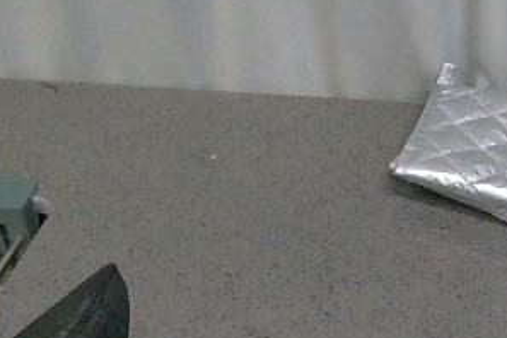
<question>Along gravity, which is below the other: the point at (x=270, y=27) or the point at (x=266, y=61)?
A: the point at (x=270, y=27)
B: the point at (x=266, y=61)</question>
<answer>B</answer>
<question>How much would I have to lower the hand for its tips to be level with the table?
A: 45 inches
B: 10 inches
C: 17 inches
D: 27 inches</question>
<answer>B</answer>
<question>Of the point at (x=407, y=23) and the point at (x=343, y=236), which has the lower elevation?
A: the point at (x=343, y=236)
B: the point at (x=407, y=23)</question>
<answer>A</answer>
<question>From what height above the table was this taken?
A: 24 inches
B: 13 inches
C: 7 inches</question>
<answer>B</answer>
